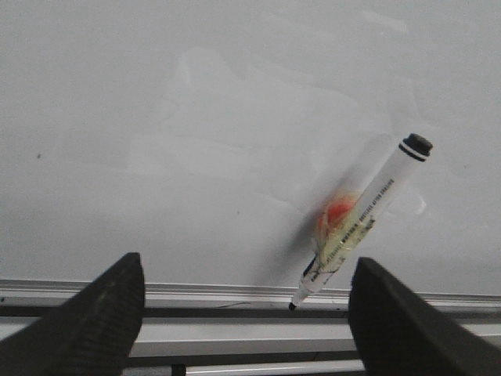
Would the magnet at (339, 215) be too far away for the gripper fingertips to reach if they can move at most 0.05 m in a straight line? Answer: yes
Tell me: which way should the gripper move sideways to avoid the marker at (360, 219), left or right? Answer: left
